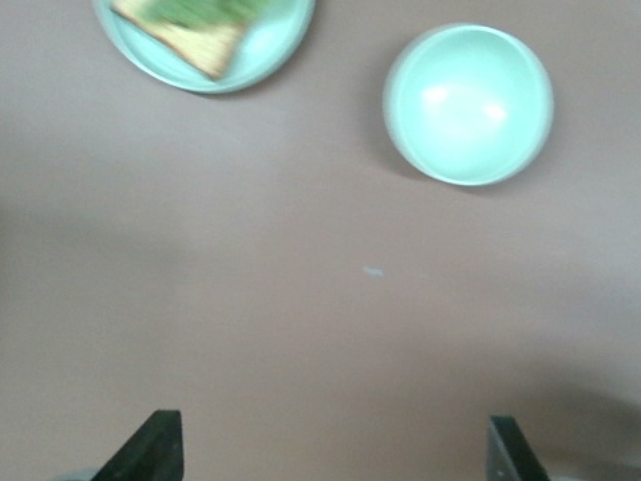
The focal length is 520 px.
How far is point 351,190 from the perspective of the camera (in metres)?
0.511

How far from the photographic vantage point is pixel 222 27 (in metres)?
0.485

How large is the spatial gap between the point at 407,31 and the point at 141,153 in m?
0.287

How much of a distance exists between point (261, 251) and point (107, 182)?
0.553 ft

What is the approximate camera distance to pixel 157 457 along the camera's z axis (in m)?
0.138

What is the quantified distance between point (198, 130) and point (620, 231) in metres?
0.426

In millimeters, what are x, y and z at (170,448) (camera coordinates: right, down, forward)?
(-42, 58, 148)

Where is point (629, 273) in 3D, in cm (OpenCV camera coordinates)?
(30.6, 3.3, 48.5)

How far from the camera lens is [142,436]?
13.7 centimetres

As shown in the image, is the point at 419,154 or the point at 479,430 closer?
the point at 419,154

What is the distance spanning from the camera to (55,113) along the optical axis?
539 mm

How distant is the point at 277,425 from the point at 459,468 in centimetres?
19.4

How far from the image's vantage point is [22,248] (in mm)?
556

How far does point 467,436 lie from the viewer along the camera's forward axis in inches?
20.41

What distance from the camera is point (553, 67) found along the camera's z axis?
47.6 cm

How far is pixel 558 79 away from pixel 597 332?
252mm

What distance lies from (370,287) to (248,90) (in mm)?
227

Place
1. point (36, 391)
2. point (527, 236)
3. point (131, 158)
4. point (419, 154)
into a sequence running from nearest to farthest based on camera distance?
1. point (419, 154)
2. point (527, 236)
3. point (131, 158)
4. point (36, 391)

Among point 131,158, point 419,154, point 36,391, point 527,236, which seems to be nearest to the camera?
point 419,154

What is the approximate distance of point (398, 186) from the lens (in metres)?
0.505

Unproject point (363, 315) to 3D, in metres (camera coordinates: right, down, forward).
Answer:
(0.044, 0.075, 0.520)

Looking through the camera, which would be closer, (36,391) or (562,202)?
(562,202)

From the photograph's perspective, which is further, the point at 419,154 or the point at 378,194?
the point at 378,194
